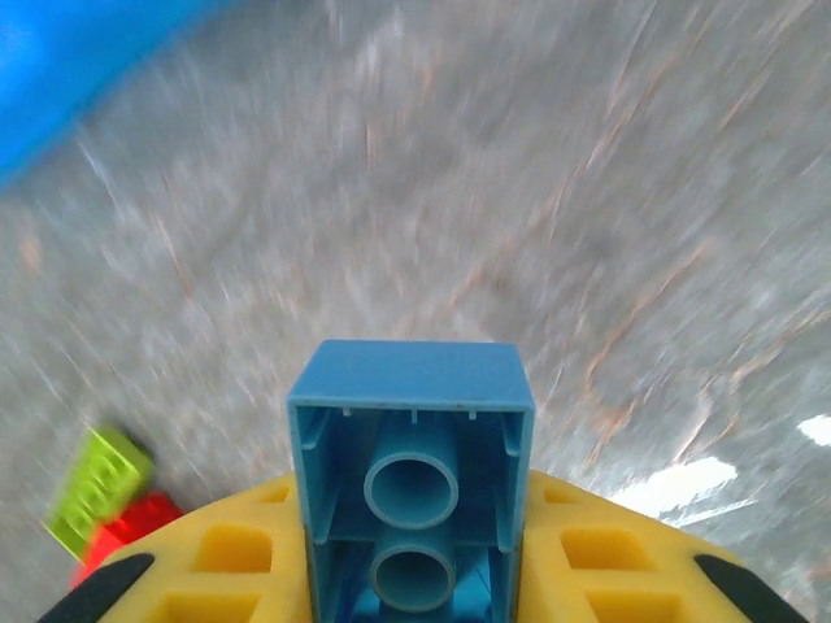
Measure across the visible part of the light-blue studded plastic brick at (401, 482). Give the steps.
Real size ≈ 3.0 cm
Opposite edges: (299, 482), (526, 482)
Apparent size = 526 − 299 = 227 px
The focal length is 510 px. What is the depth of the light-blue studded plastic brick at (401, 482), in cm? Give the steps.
Depth = focal length × real size / apparent size = 510 × 3.0 / 227 = 6.7 cm
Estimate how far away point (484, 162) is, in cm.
18.7
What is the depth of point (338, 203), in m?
0.20
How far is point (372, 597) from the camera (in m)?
0.09
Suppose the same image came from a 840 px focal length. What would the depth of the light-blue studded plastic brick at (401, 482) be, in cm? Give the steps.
Depth = focal length × real size / apparent size = 840 × 3.0 / 227 = 11.1 cm
